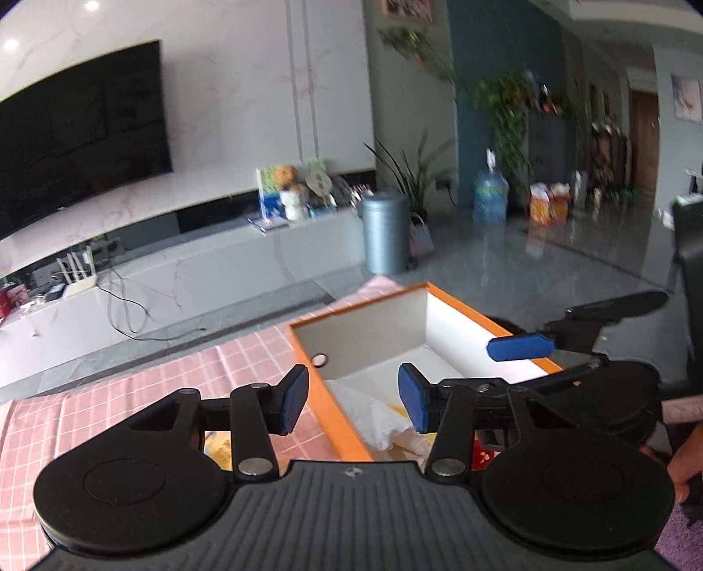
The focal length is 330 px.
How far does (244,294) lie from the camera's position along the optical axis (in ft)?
4.955

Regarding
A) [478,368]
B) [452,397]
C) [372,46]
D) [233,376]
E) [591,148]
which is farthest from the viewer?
[591,148]

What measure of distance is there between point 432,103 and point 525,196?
108.3 centimetres

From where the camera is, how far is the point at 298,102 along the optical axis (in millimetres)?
1517

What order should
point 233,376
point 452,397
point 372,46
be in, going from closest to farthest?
point 452,397 → point 233,376 → point 372,46

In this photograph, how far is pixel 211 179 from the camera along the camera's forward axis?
4.780 ft

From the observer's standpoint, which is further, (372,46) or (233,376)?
(372,46)

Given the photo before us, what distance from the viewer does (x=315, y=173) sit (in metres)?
1.673

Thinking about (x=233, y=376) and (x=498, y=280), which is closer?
(x=233, y=376)

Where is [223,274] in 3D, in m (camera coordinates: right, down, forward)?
(-0.590, -0.078, 1.424)

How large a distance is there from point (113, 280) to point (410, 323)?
1319 mm

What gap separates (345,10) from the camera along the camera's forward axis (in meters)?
1.378

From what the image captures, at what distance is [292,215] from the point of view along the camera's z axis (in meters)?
1.612

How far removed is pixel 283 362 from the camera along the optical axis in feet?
1.588

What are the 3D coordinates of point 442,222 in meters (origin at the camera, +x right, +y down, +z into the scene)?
(0.664, -0.517, 2.334)

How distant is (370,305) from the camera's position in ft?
1.370

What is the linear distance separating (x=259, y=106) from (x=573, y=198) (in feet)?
9.677

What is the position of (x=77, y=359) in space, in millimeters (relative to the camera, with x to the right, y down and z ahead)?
(-1317, 324, 1128)

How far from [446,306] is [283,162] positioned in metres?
1.464

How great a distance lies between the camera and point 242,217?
1.623 metres

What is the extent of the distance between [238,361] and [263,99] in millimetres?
1459

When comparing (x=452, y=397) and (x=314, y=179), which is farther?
(x=314, y=179)

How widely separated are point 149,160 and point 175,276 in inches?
21.74
